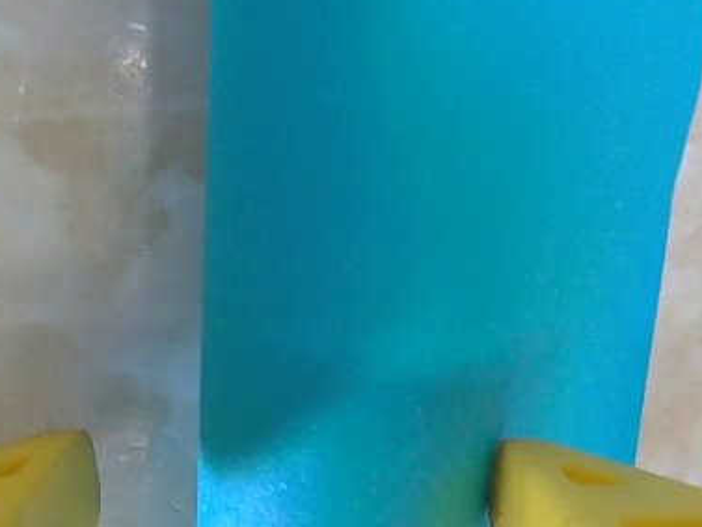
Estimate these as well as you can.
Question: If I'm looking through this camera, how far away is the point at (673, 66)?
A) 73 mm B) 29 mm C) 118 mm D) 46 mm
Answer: C)

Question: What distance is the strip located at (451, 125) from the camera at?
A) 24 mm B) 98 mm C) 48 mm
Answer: B)

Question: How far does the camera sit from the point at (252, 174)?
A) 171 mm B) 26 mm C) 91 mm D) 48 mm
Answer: C)

